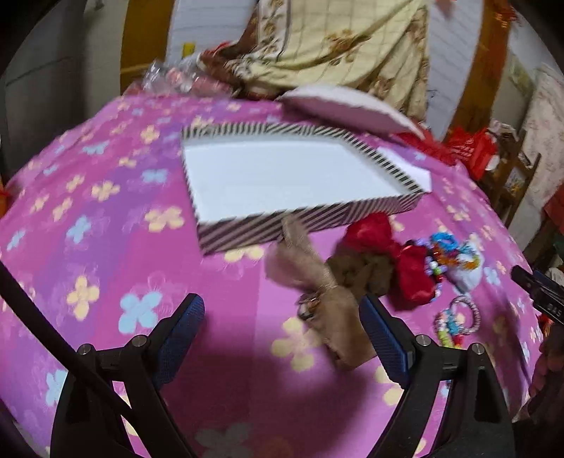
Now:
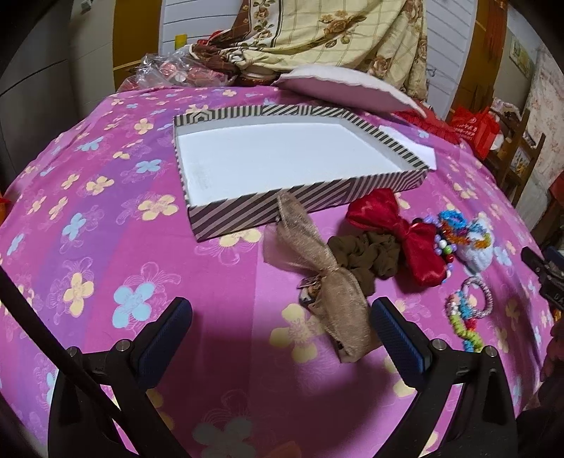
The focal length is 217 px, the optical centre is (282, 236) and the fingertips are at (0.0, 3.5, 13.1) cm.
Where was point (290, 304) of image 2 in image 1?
[290, 318]
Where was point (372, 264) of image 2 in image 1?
[366, 283]
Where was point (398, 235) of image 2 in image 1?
[391, 257]
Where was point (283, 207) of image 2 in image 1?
[286, 227]
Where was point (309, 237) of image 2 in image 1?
[309, 257]
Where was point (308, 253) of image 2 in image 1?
[308, 271]
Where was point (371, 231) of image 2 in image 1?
[366, 252]
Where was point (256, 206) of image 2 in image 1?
[261, 225]
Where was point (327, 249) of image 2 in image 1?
[326, 268]
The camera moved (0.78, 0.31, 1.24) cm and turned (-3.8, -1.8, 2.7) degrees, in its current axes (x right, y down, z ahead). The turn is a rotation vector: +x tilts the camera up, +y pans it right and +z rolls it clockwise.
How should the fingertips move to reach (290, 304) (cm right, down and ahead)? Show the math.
Same point in image 1: (290, 318)
Lens distortion: small
Corrected for the turn = (290, 318) rotated by (3.8, 1.8, -2.7) degrees = (300, 301)
Parallax in x = 300 - 290 = 10 px
Pixels from centre = 300 - 282 = 18 px
Depth = (focal length × move right - pixels from centre × move ahead) / parallax = (217 × 0.78 - 18 × 1.24) / 10 = (169.26 - 22.32) / 10 = 146.94 / 10 = 14.7 cm
Right of the camera ≈ 0.6 cm
Down from the camera ≈ 4.8 cm
From the fingertips = (right, down, depth) - fingertips = (0.6, 4.8, 14.7) - (0.0, 3.5, 13.1) = (0.6, 1.3, 1.6) cm
Would closing now pinch that exact spot? maybe
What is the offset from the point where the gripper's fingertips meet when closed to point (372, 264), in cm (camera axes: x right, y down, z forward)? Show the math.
Same point in image 1: (366, 283)
Lens distortion: small
Corrected for the turn = (366, 283) rotated by (3.8, 1.8, -2.7) degrees = (375, 264)
Parallax in x = 375 - 372 = 3 px, too small to triangulate
Depth by eye ≈ 15.5 cm
Right of the camera ≈ 6.9 cm
Down from the camera ≈ 2.1 cm
From the fingertips = (right, down, depth) - fingertips = (6.9, 2.1, 15.5) - (0.0, 3.5, 13.1) = (6.9, -1.4, 2.4) cm
Would closing now pinch that exact spot? no
